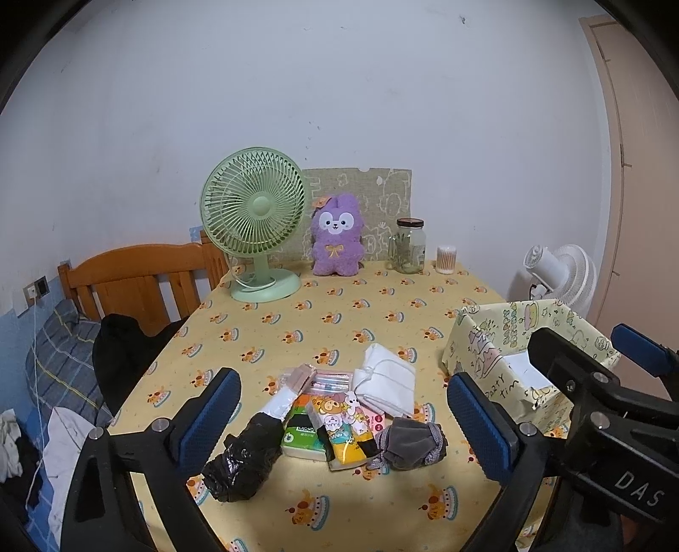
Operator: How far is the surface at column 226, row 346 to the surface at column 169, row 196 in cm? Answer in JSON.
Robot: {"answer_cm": 57.8}
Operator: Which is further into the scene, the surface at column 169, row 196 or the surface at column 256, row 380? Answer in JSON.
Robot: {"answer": "surface at column 169, row 196"}
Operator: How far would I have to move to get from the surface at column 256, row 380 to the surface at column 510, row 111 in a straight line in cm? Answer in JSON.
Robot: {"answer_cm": 103.1}
